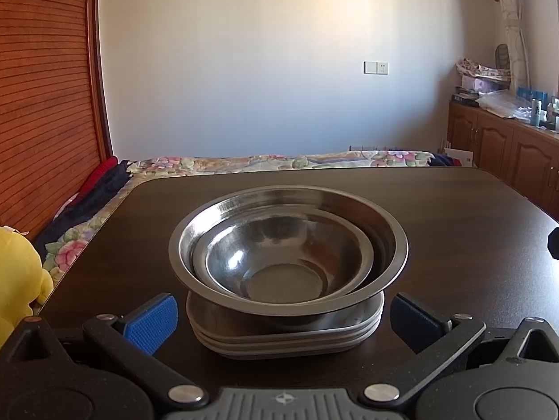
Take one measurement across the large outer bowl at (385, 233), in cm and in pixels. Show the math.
Physical span ≈ 16.9 cm
Opposite edges: (169, 251), (407, 251)
Span in the image = 407 - 169 = 238 px
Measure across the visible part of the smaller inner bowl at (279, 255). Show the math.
Physical span ≈ 14.0 cm
Opposite edges: (192, 254), (373, 254)
Span in the image = 373 - 192 = 181 px
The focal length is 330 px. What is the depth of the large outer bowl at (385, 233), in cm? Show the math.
Depth = focal length * physical span / span in the image = 330 * 16.9 / 238 = 23.4 cm
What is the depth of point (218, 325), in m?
0.23
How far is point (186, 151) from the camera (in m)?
2.24
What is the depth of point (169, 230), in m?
0.41
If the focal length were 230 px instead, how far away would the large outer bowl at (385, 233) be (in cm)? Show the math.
Depth = focal length * physical span / span in the image = 230 * 16.9 / 238 = 16.3 cm
